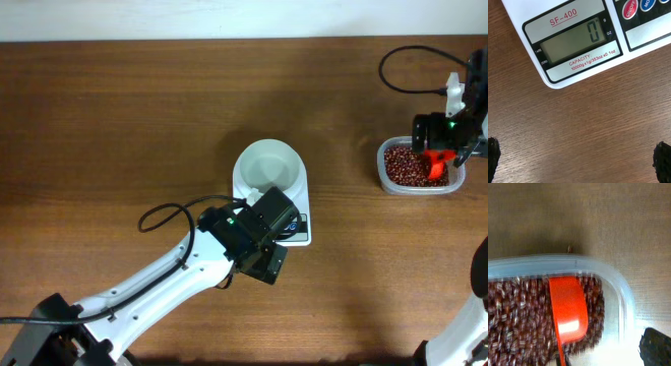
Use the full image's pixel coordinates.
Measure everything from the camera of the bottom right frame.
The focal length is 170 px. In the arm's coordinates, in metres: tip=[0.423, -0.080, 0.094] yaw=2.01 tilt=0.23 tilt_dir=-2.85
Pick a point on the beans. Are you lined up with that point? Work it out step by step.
Beans: at (505, 315)
Going straight down, the gripper lands at: (562, 309)
Gap right in the picture ~ -0.049 m
Gap up in the picture ~ -0.011 m
Picture right, in the arm's axes = (cos(yaw), sin(yaw)) = (cos(2.01), sin(2.01)) = (-0.425, 0.905)
Picture up, in the arm's axes = (-sin(yaw), cos(yaw)) = (-0.905, -0.425)
Move = gap right * picture right + gap up * picture up = -0.049 * (-0.425, 0.905) + (-0.011) * (-0.905, -0.425) = (0.031, -0.040) m
Goal = tip + move = (0.423, -0.080) + (0.031, -0.040) = (0.454, -0.120) m
Length of the move = sqrt(0.031**2 + (-0.040)**2) = 0.051 m
Lined up (within 0.02 m)? 0.051 >= 0.02, so no
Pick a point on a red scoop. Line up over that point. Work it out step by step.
Red scoop: at (568, 307)
Going straight down, the gripper lands at: (562, 309)
Gap right in the picture ~ 0.005 m
Gap up in the picture ~ 0.001 m
Picture right, in the arm's axes = (cos(yaw), sin(yaw)) = (cos(2.01), sin(2.01)) = (-0.425, 0.905)
Picture up, in the arm's axes = (-sin(yaw), cos(yaw)) = (-0.905, -0.425)
Move = gap right * picture right + gap up * picture up = 0.005 * (-0.425, 0.905) + 0.001 * (-0.905, -0.425) = (-0.003, 0.004) m
Goal = tip + move = (0.423, -0.080) + (-0.003, 0.004) = (0.420, -0.076) m
Length of the move = sqrt((-0.003)**2 + 0.004**2) = 0.005 m
Lined up already (within 0.02 m)? 0.005 < 0.02, so yes
